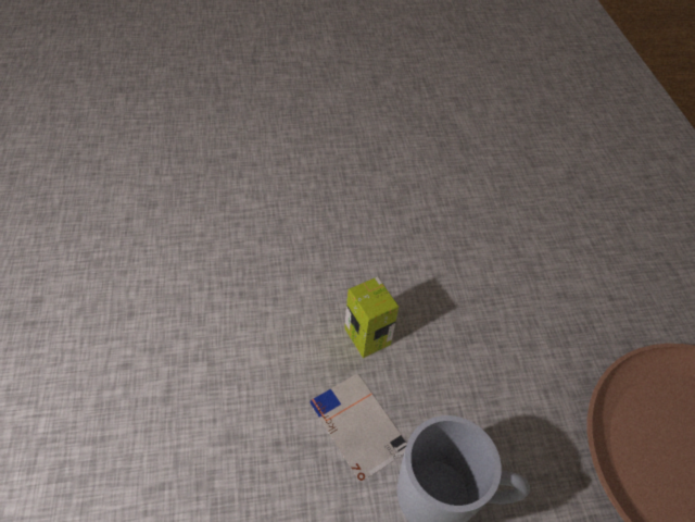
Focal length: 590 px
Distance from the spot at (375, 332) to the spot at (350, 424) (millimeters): 86
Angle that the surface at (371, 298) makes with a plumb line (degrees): 90
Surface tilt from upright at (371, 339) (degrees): 0
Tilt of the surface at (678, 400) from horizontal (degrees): 0
